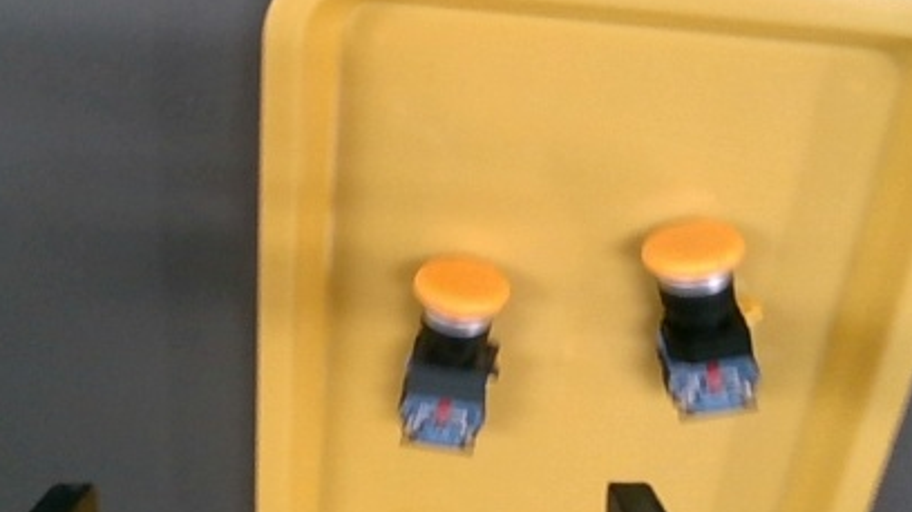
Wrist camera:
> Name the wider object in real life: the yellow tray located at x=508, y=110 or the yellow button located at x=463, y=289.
yellow tray
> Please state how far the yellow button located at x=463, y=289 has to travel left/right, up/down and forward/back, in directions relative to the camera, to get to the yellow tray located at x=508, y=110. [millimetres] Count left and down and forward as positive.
(-17, -73, -8)
